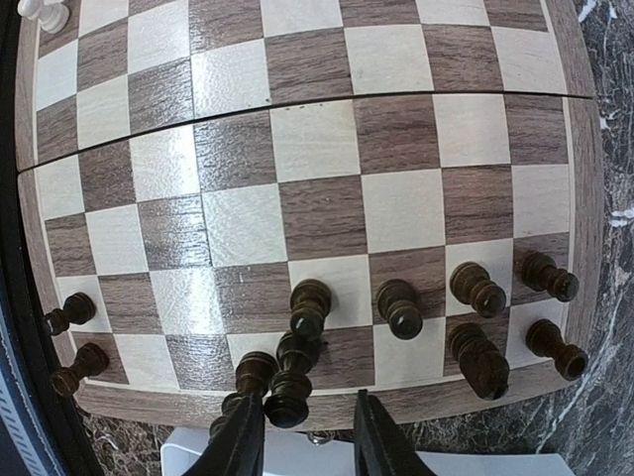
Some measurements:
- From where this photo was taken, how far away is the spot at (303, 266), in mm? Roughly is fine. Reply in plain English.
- Along the camera's viewing axis, the spot at (303, 266) is 129 millimetres out.
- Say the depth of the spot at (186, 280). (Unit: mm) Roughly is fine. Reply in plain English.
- The distance between the lens and the spot at (186, 280) is 134 millimetres.
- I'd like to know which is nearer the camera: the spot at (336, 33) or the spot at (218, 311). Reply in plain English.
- Of the spot at (336, 33) and the spot at (218, 311), the shallower in depth is the spot at (336, 33).
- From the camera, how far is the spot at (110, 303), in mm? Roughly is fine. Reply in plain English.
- Along the camera's viewing axis, the spot at (110, 303) is 140 millimetres out.
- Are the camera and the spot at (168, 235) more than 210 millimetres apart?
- No.
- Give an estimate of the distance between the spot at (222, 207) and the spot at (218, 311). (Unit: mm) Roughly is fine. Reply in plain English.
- Between the spot at (222, 207) and the spot at (218, 311), the distance is 43 millimetres.
